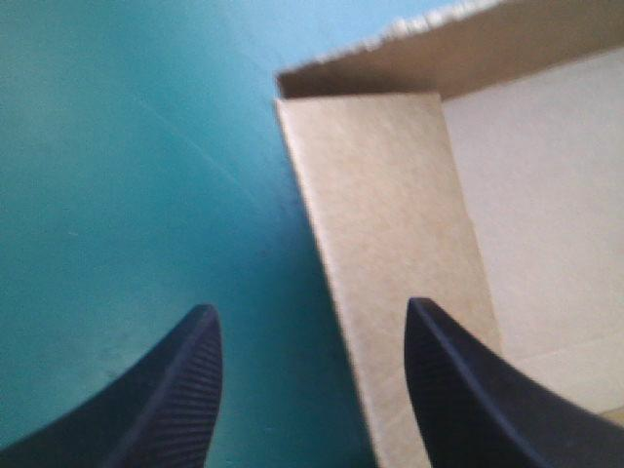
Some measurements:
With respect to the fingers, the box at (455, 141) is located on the right.
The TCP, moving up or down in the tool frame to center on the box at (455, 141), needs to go 0.7 inches up.
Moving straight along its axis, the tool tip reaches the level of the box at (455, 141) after 5.6 inches.
